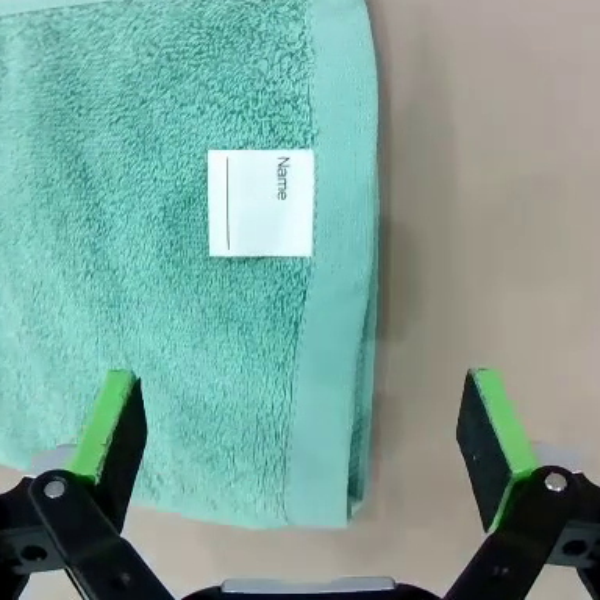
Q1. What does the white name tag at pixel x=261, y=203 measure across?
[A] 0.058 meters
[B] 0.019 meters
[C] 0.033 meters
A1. [C] 0.033 meters

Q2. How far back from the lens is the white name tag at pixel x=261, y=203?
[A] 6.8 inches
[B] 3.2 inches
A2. [A] 6.8 inches

